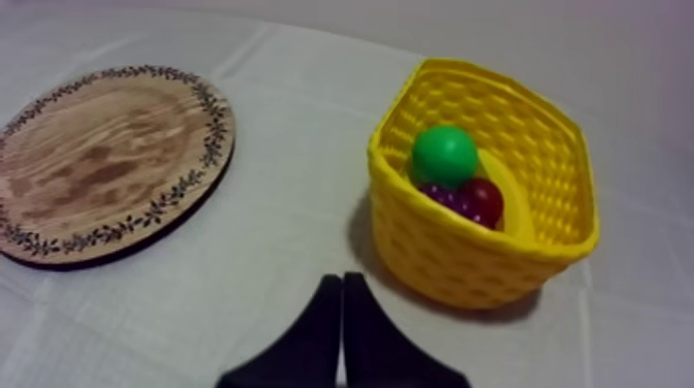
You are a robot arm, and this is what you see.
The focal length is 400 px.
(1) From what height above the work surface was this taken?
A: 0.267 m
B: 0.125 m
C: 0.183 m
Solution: A
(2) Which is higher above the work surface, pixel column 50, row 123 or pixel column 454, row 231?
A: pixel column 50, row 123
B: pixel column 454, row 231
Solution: B
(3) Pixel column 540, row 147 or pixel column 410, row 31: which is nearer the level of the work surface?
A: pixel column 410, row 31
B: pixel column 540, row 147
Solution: A
